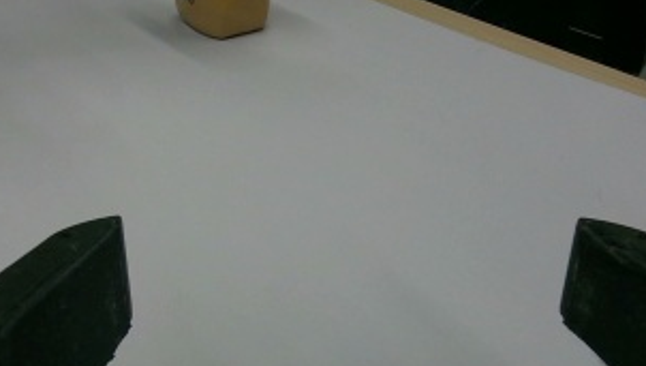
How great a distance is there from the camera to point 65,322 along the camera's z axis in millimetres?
67

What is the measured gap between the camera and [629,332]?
0.080 meters

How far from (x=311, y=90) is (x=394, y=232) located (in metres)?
0.139

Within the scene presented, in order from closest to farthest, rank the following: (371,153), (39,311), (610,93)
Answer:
1. (39,311)
2. (371,153)
3. (610,93)

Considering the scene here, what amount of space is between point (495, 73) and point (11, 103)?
0.340 m

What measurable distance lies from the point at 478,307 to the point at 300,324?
76 mm

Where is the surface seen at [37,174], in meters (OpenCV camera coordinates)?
(-0.149, -0.005, 0.236)

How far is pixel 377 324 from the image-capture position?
18.4 centimetres

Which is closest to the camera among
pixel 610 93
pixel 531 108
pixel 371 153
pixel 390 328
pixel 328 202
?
pixel 390 328

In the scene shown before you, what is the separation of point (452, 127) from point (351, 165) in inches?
3.23

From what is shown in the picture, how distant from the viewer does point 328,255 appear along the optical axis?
0.689 ft

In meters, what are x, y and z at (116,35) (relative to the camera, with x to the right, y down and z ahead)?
(-0.166, -0.119, 0.371)

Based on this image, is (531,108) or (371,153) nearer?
(371,153)

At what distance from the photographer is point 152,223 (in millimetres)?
217

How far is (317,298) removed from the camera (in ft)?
0.628

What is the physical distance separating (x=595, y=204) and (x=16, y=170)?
1.015 ft

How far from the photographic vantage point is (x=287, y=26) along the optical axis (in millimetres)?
410

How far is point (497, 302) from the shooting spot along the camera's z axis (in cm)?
19.8

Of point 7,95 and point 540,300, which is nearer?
point 540,300

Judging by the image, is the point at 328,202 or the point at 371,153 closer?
the point at 328,202

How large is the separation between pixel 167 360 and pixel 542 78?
33.6cm

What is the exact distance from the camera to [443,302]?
0.195 meters

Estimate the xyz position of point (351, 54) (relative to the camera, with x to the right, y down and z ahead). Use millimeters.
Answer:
(23, -102, 377)
